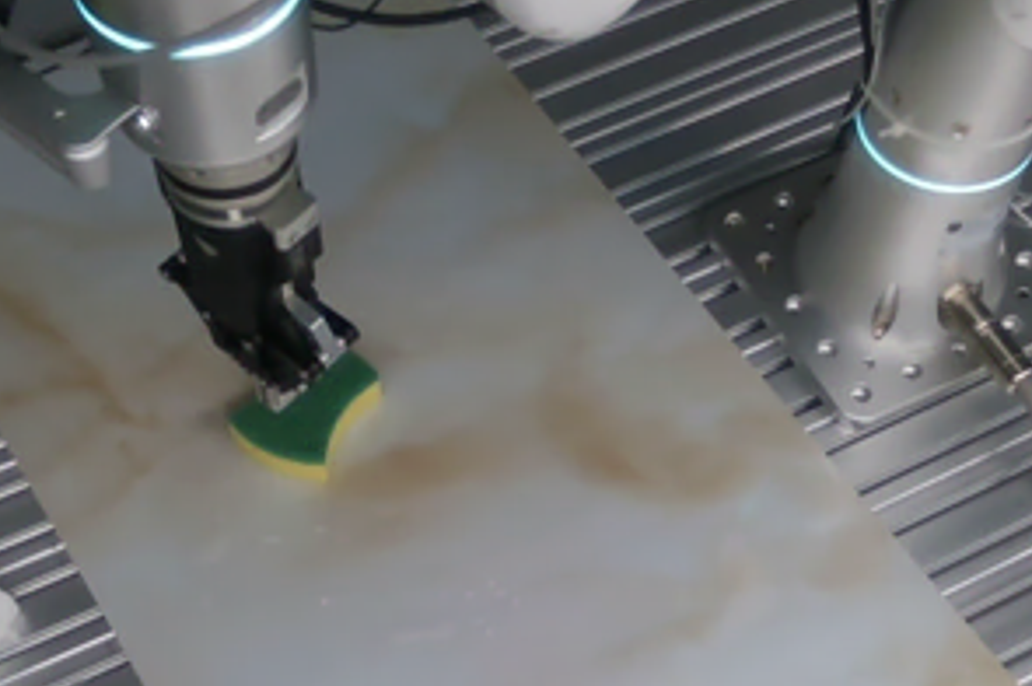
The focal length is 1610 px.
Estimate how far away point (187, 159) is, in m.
0.74
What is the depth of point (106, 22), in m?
0.68
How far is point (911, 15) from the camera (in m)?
1.00
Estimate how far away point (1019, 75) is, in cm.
98.9
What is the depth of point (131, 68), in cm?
70.1
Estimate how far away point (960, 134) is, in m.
1.03
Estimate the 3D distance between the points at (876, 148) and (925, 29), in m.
0.11
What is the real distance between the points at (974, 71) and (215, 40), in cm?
51.5
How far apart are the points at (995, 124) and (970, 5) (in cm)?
9.6
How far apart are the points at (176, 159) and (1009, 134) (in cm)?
56.3
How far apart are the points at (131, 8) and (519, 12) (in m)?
0.16
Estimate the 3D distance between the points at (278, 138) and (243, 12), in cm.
8.0
